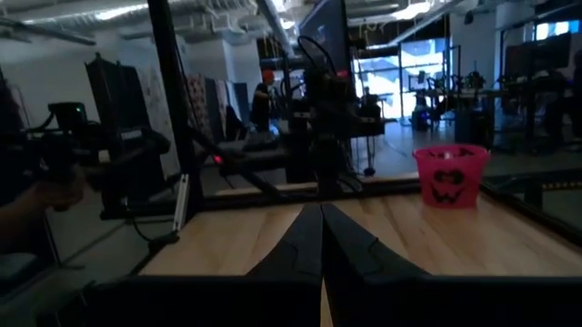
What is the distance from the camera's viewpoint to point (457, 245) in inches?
19.34

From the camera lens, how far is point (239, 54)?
502.2 centimetres

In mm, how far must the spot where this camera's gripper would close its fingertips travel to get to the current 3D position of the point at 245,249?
486

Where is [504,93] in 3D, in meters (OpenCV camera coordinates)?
(3.063, -1.066, 4.276)

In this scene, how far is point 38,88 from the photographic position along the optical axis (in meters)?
2.942

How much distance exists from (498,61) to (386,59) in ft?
5.955

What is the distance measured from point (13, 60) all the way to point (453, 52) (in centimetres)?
596.8

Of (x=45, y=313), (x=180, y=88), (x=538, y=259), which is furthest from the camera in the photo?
(x=180, y=88)

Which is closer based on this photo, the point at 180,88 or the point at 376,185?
the point at 180,88

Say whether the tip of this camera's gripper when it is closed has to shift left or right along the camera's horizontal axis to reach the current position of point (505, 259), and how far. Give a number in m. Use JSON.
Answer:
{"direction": "right", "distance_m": 0.307}

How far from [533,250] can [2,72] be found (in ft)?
13.180

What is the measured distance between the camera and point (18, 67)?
2.866 meters

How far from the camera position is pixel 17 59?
2.889m

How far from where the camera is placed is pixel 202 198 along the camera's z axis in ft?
2.594

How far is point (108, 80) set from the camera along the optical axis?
279.8 centimetres

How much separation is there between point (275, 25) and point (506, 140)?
3.796 metres

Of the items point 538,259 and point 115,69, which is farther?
point 115,69

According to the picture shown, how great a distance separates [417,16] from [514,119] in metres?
2.318

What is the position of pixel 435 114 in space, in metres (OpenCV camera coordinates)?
(2.330, -0.847, 4.877)

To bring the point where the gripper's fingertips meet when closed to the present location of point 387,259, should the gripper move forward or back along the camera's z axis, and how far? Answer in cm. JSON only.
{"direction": "back", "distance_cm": 4.4}

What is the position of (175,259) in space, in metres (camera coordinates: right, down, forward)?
(-0.224, 0.175, 0.552)

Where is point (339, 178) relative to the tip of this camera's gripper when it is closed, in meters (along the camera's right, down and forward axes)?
(0.111, 0.015, 0.688)

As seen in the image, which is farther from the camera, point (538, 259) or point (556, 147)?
point (556, 147)

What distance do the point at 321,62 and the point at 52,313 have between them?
3.940 feet

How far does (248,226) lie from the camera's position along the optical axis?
66.6 centimetres

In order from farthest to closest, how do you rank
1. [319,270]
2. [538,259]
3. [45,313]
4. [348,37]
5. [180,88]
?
[348,37] > [180,88] > [538,259] > [45,313] > [319,270]

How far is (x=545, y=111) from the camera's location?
3.901m
